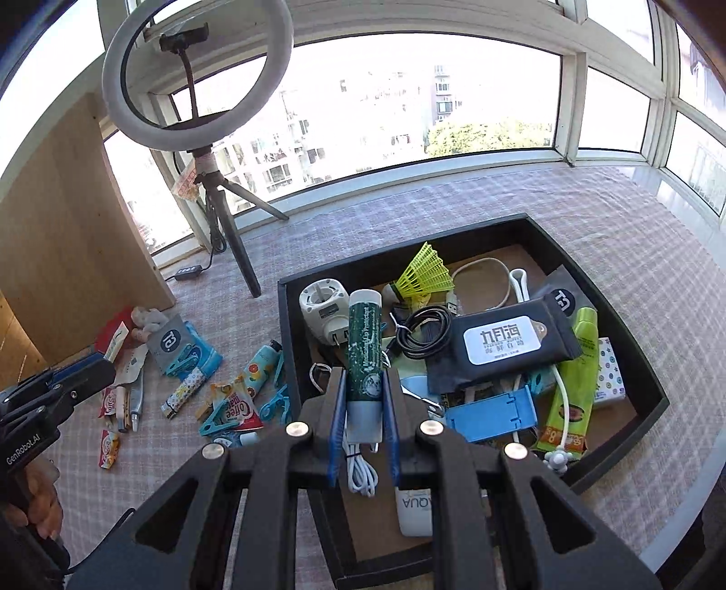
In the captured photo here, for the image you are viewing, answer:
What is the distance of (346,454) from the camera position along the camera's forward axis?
0.209 metres

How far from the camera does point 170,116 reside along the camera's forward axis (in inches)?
11.69

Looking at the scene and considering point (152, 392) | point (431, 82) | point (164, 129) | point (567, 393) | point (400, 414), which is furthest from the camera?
point (431, 82)

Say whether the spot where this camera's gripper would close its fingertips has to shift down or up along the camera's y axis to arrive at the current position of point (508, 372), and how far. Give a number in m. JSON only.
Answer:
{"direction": "down", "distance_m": 0.024}

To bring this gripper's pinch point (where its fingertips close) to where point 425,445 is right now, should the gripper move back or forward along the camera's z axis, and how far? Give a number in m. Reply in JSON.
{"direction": "back", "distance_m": 0.057}

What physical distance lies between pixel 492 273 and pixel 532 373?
0.536ft

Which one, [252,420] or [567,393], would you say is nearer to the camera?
[567,393]

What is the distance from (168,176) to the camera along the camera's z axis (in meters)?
0.342

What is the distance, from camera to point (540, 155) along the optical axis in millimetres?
543

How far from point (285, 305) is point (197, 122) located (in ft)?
0.861

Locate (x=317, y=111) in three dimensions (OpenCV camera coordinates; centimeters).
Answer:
(-8.3, -34.0, 41.0)

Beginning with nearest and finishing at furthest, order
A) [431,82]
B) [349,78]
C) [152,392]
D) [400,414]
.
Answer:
[400,414]
[152,392]
[349,78]
[431,82]

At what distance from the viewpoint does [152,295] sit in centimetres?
37.6

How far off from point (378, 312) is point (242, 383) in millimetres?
206

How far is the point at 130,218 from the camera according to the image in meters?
0.309

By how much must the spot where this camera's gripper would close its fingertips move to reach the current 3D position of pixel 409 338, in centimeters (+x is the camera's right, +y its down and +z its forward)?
(4.4, -0.1, 14.5)

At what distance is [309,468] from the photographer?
6.7 centimetres

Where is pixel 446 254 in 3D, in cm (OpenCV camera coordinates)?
(10.7, -6.2, 34.8)

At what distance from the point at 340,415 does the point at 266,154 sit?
501 millimetres

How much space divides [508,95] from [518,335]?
0.571 meters

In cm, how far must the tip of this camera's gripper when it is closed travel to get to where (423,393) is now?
12.0

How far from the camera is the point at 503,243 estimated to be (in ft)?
1.185

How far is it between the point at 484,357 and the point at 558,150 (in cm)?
70.9

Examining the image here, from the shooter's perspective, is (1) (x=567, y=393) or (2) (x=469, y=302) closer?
(1) (x=567, y=393)

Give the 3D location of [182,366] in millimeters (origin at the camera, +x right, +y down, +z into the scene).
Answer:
(-241, 85, 309)

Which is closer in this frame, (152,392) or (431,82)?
(152,392)

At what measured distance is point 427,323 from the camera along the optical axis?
277 millimetres
